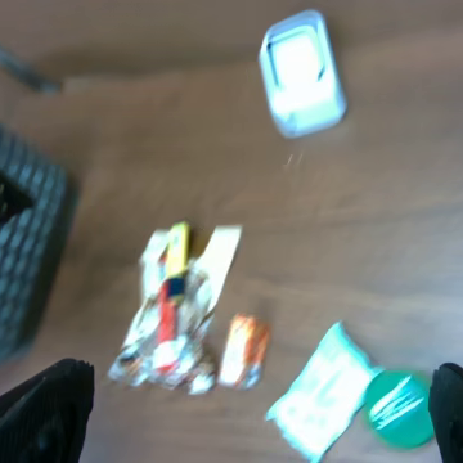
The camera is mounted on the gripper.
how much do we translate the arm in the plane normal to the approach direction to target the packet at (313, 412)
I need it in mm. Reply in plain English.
It needs 53 millimeters right and 298 millimeters down.

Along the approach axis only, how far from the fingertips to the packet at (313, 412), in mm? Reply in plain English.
259 millimeters along the approach axis.

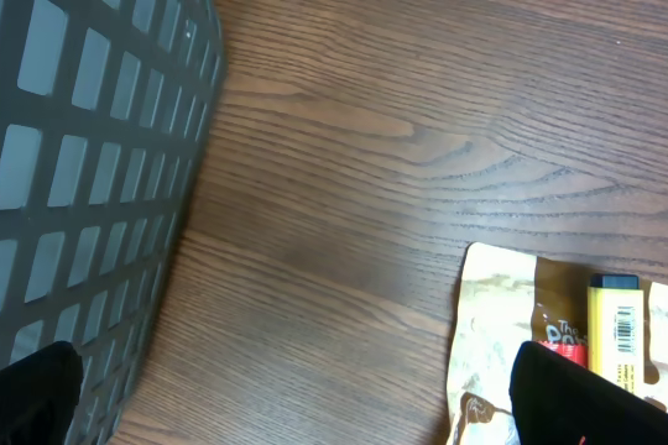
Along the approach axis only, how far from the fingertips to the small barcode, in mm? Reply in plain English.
105 millimeters along the approach axis.

